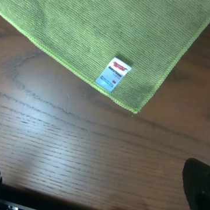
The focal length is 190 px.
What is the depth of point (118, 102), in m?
0.21
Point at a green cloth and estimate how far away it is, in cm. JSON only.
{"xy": [102, 35], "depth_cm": 19.9}
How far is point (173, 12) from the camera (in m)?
0.19
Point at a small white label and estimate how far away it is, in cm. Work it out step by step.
Pixel: (113, 74)
Edge pixels: (103, 88), (123, 62)
Size in the image = √((123 - 103)² + (88 - 62)²) = 33 px
Actual size ≈ 3.5 cm
Depth = focal length · actual size / size in the image = 190 · 3.5 / 33 = 20.2 cm
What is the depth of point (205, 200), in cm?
8.1
